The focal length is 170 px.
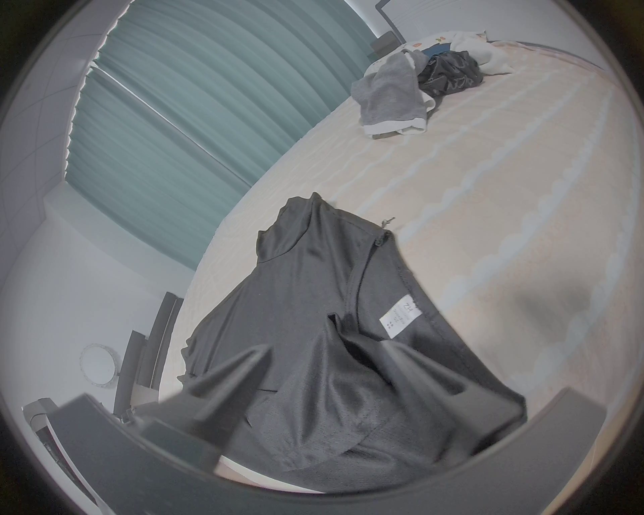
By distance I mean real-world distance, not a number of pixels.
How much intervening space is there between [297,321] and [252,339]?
0.093m

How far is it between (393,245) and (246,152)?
1.640 metres

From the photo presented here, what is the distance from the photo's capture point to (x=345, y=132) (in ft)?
1.494

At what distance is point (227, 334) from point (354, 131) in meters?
0.568

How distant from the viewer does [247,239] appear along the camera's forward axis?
50.7cm

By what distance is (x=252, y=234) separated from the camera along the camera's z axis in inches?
19.52

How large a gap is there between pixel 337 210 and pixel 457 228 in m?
0.153

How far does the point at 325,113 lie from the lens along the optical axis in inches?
46.10

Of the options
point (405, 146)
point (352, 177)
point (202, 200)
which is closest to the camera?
point (405, 146)

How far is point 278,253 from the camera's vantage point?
30.4 cm

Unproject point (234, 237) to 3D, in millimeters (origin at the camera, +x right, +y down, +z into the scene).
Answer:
(-356, -80, 662)

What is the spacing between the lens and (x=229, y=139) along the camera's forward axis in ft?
3.955

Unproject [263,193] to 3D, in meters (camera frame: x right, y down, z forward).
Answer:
(-0.264, -0.286, 0.737)

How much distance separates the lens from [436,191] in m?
0.158

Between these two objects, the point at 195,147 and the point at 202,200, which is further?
the point at 202,200

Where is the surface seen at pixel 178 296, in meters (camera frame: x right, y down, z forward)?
(-1.920, 0.527, 1.900)

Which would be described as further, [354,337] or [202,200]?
[202,200]

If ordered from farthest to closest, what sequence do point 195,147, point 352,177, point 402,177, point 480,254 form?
point 195,147
point 352,177
point 402,177
point 480,254

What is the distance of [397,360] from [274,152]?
1.664 meters

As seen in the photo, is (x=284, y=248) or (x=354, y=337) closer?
(x=354, y=337)

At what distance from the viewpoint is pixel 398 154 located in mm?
233

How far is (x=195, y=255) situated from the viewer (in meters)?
2.086

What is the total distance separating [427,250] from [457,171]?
0.105 m
